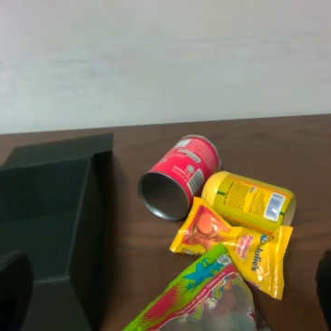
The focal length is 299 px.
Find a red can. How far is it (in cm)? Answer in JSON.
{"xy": [177, 174], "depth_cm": 33.9}
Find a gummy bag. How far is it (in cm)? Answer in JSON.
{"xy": [206, 299], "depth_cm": 23.3}
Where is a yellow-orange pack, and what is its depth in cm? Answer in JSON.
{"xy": [233, 244], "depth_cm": 27.9}
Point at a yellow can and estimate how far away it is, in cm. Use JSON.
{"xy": [252, 199], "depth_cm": 30.2}
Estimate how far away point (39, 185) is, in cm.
37.0
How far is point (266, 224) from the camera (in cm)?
28.9
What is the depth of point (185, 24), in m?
0.53
